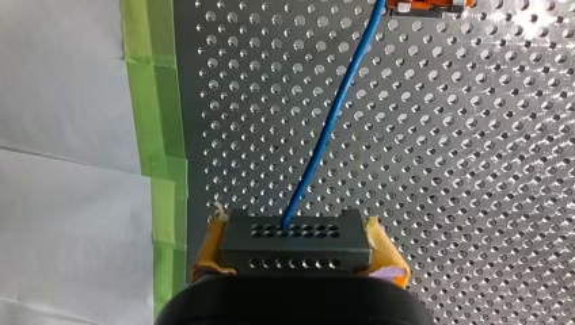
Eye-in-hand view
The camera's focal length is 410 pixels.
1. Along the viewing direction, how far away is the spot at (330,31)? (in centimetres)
36 centimetres
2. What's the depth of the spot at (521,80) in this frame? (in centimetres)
35 centimetres
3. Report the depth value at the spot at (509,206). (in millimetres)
400 millimetres
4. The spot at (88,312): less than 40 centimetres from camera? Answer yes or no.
no
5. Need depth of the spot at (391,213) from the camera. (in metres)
0.42 metres
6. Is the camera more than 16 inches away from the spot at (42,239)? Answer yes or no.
yes
